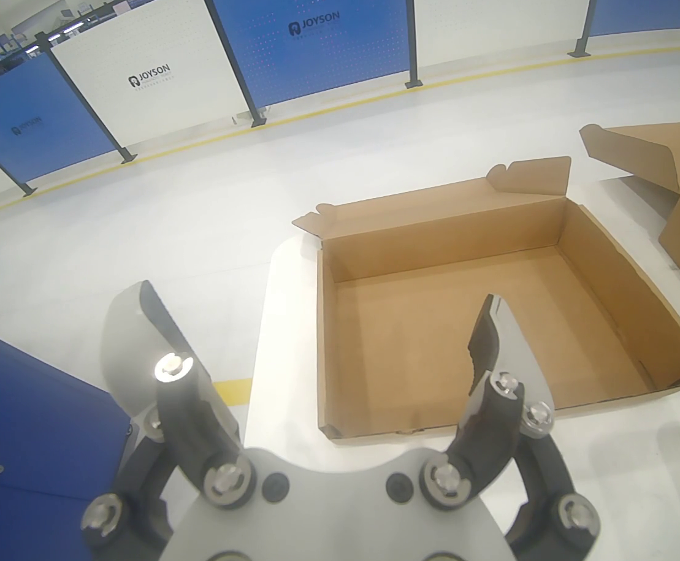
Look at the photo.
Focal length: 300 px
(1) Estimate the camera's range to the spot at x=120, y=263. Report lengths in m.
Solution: Somewhere near 1.940 m.
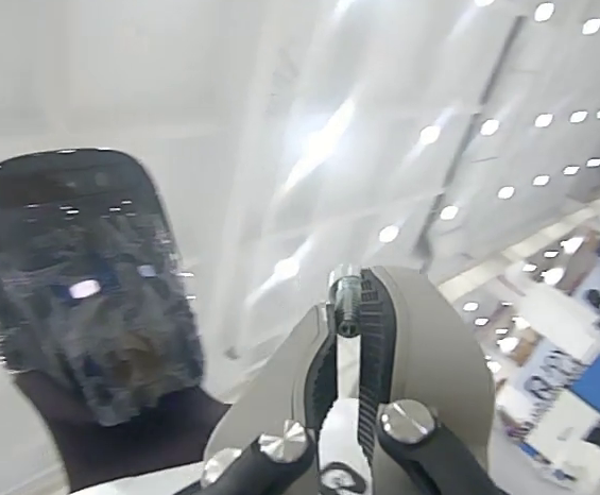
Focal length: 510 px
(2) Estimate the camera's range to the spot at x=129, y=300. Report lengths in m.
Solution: Somewhere near 0.386 m.
